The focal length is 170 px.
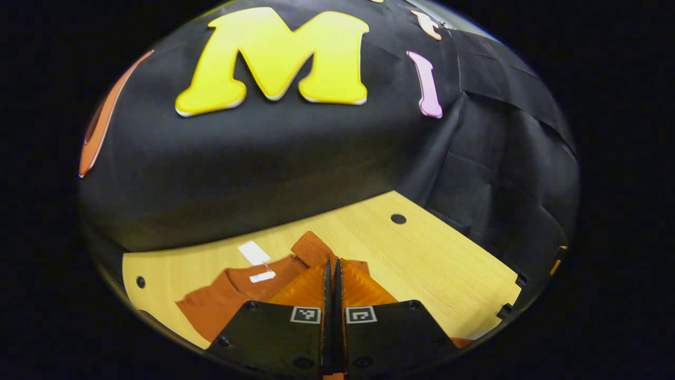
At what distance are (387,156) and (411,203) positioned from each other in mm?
240

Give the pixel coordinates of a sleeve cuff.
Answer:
[311,247]

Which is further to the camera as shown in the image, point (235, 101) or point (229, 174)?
point (229, 174)

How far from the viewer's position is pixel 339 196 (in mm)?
480

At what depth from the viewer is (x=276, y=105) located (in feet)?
0.781

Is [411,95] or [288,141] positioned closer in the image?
[288,141]

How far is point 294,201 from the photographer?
0.400 meters

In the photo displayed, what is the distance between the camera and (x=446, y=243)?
1.345 ft

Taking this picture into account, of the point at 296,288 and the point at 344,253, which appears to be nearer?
the point at 296,288

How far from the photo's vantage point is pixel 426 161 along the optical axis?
607mm

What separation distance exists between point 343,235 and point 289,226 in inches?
5.97

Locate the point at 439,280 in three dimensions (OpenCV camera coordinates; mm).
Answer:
(248, 236, 299)

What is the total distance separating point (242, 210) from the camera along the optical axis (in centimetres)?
33.0

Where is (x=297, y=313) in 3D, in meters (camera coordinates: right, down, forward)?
(-0.019, 0.065, 0.061)

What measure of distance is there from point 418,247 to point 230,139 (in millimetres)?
515

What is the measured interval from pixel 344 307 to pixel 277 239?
37.2 cm

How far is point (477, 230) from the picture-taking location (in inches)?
24.06

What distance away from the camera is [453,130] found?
0.580 metres
